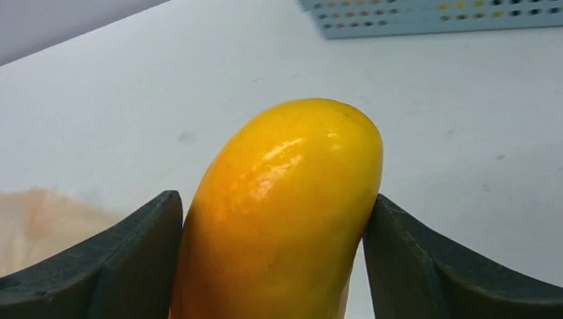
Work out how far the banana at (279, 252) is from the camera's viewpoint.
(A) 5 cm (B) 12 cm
(B)
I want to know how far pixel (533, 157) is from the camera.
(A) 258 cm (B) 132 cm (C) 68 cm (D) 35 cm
(D)
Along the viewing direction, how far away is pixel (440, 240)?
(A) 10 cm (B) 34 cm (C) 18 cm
(A)
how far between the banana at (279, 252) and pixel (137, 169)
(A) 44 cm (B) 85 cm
(A)
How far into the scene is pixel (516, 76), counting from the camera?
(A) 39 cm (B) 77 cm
(A)
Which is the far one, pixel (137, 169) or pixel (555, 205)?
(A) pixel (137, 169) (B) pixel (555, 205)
(A)
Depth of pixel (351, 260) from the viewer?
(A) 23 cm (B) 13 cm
(B)
